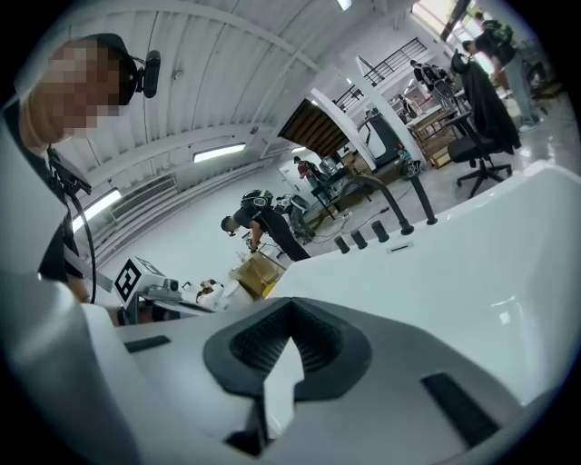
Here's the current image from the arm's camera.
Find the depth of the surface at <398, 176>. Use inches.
around 76.8in
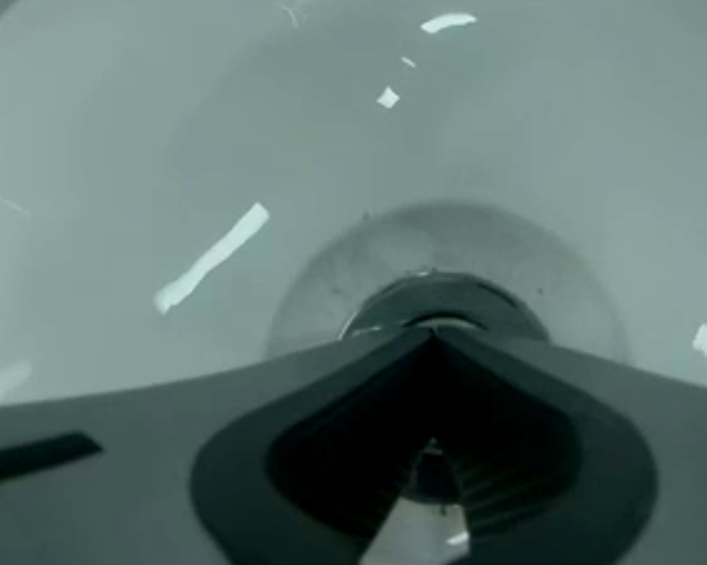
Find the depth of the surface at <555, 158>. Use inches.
around 7.2in
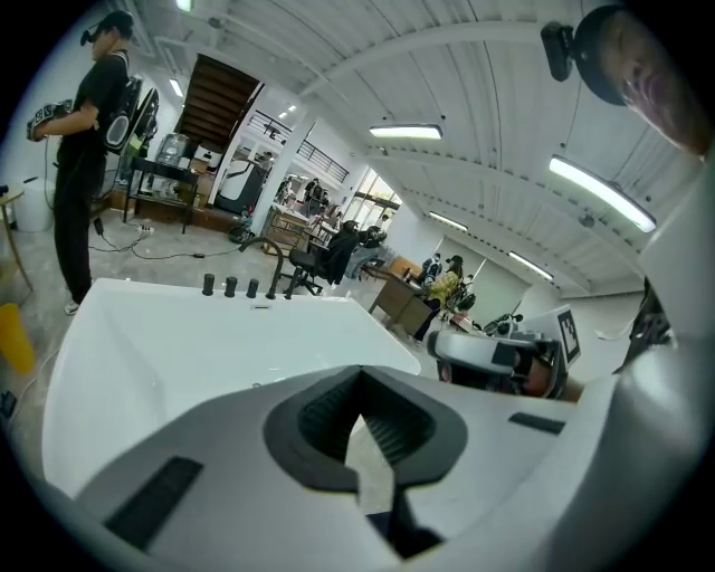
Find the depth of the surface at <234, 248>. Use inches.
around 78.2in
